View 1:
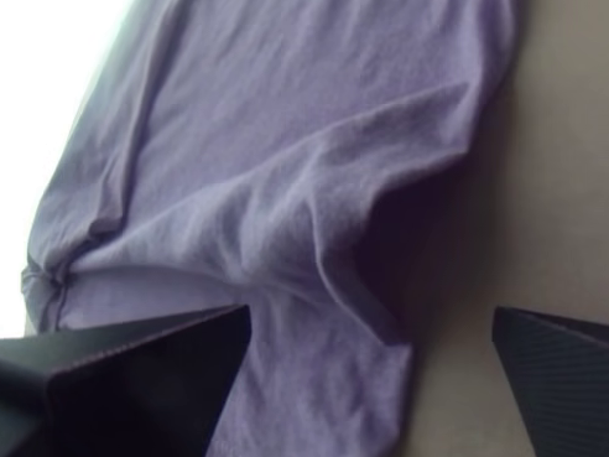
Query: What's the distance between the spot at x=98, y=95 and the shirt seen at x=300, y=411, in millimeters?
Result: 335
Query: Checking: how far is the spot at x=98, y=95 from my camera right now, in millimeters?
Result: 355
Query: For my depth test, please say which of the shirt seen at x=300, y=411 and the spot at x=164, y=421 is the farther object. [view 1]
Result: shirt seen at x=300, y=411
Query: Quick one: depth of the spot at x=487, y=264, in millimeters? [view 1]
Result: 132
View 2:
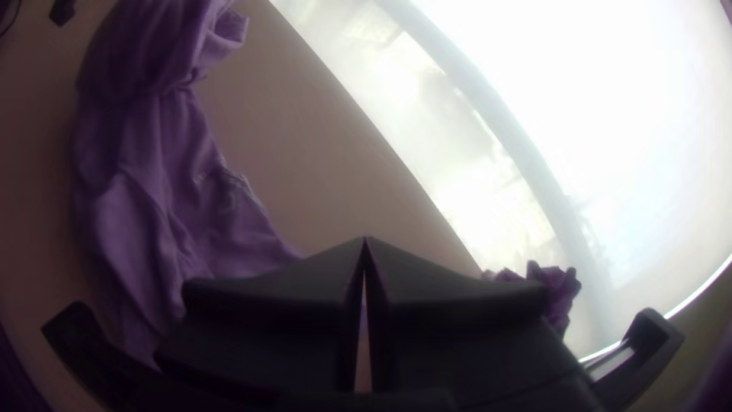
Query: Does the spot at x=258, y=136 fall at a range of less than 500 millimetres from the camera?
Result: yes
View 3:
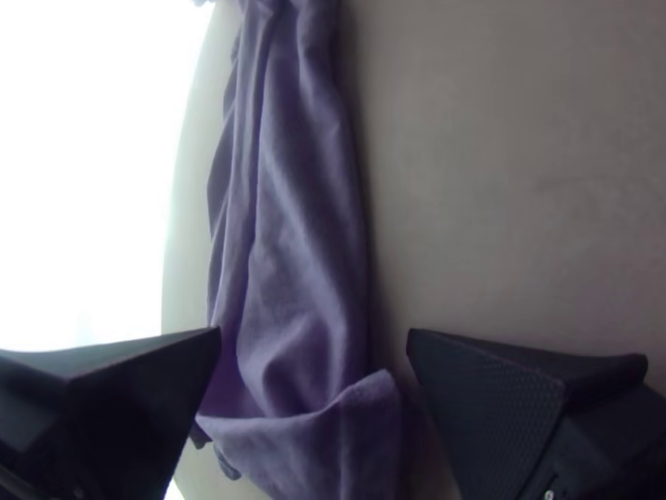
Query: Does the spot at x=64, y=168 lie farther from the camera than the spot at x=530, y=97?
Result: yes
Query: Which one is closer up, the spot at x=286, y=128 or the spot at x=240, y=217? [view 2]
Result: spot at x=240, y=217
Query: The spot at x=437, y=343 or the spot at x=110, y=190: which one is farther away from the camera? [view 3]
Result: spot at x=110, y=190
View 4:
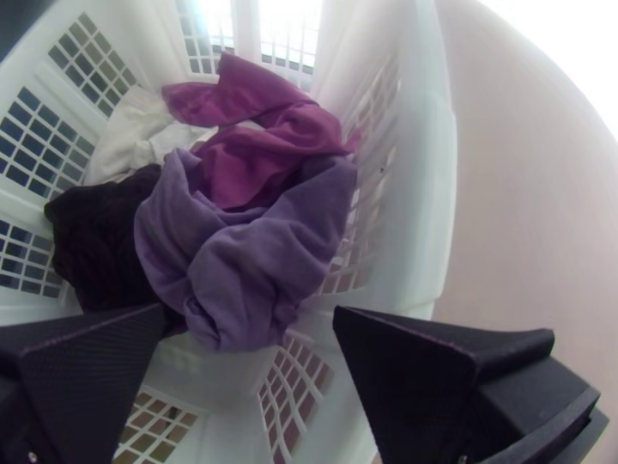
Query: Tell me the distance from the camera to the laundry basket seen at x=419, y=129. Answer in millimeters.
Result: 146
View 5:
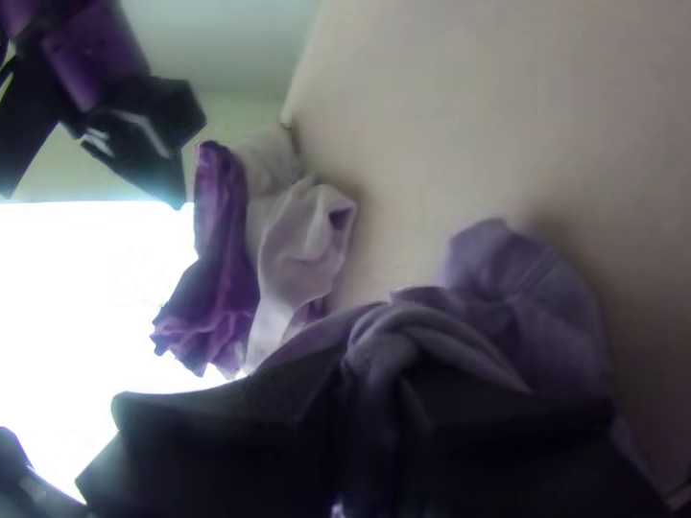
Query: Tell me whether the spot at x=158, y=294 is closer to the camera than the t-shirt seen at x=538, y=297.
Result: no
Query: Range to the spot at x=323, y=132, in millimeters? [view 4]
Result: 264
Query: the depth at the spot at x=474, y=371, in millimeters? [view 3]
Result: 69
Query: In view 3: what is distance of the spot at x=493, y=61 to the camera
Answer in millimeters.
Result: 87
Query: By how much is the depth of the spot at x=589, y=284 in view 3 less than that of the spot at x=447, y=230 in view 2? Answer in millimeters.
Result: 362
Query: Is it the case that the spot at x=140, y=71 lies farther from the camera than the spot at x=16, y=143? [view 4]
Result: yes
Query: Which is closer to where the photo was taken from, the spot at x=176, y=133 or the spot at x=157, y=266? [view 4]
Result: spot at x=157, y=266
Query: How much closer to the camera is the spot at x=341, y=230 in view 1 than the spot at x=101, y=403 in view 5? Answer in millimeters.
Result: 357
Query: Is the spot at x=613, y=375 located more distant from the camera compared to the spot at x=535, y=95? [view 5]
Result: no
